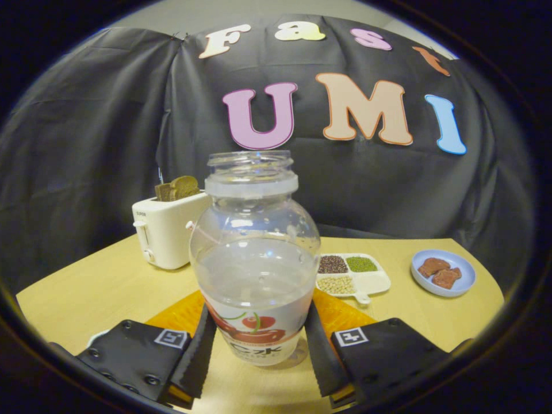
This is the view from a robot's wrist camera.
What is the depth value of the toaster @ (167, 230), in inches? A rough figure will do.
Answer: Looks like 13 in.
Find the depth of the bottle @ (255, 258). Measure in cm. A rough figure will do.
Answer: I'd say 8 cm.
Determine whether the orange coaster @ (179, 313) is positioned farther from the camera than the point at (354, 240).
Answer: nope
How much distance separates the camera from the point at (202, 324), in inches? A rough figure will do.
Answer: 3 in or so.
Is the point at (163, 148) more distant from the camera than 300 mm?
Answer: yep
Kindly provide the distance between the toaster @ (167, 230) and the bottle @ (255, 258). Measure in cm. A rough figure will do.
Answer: ~32 cm
